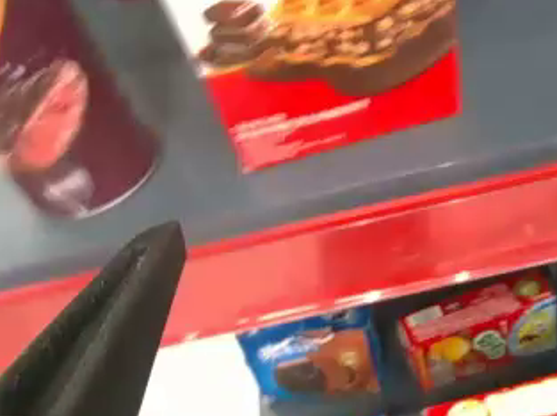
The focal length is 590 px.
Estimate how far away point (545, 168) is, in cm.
22.6
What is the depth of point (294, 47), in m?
0.211
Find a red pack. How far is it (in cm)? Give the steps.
Location: (463, 336)
Edges: (408, 354), (556, 303)
Span in pixels = √((556 - 408)² + (354 - 303)²) = 157 px
Actual span ≈ 15.1 cm
Distance = focal length × actual span / span in pixels = 590 × 15.1 / 157 = 56.7 cm
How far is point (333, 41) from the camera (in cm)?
21.2
